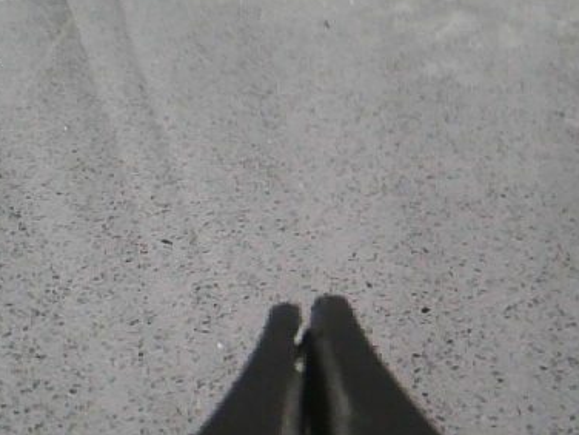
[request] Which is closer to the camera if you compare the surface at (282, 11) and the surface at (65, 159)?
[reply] surface at (65, 159)
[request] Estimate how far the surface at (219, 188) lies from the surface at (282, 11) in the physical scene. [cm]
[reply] 23.7
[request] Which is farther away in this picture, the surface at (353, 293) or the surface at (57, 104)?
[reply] surface at (57, 104)
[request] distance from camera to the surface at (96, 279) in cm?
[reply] 34.2
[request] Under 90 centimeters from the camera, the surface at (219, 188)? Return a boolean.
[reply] True
